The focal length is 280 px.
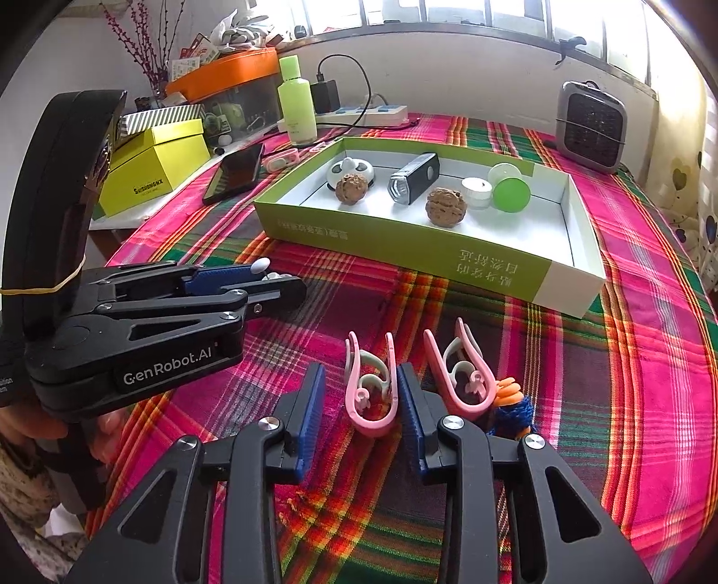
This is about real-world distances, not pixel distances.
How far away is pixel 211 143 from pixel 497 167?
63.0 centimetres

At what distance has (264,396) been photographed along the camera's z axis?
0.131 meters

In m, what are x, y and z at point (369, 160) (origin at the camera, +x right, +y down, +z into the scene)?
(0.014, -0.154, 0.273)

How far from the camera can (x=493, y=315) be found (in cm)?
14.3

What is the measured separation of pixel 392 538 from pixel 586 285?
0.156m

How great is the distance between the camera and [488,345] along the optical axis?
132 mm

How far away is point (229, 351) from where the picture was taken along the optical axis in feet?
0.298

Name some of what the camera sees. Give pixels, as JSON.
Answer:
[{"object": "pink clothes clip", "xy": [372, 395]}]

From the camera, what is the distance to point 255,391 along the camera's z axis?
0.439ft

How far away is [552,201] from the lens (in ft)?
0.675

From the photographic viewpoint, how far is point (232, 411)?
0.127 m

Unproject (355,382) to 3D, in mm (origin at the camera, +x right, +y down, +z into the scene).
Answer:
(-1, 34, 112)

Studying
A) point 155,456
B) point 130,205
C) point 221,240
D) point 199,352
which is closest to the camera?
point 199,352

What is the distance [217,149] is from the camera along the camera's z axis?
0.467 metres

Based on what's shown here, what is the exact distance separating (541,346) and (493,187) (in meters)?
0.147

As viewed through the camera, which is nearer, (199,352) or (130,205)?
(199,352)

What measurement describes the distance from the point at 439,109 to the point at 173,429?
2.272ft

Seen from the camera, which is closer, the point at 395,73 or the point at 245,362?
the point at 245,362
